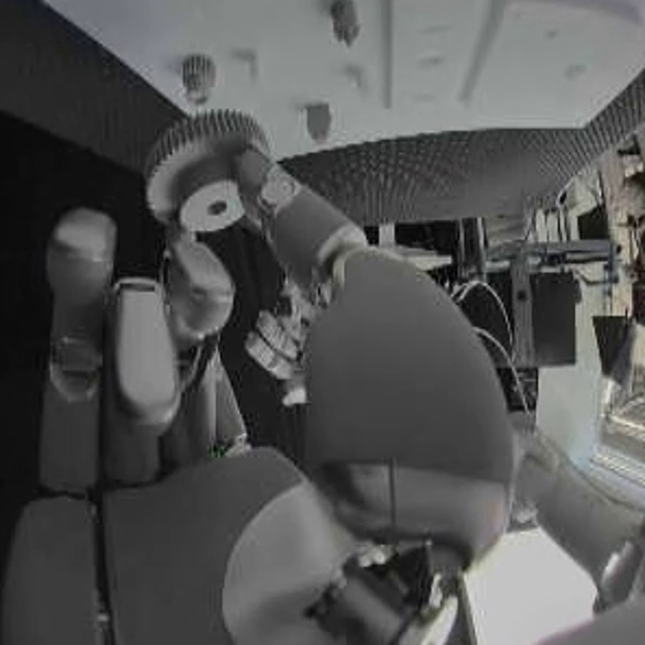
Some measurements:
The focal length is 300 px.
More than 23 centimetres between the camera and pixel (334, 68)? Reply YES or NO.
Answer:
NO
Give me the range from the camera to pixel (343, 53). Report lengths in cm. Round it. Say it as you would aloud.
Answer:
sixteen centimetres
How far does the camera sit from pixel (404, 14), in cm? Round it. Say it as you would aloud.
Answer:
twelve centimetres
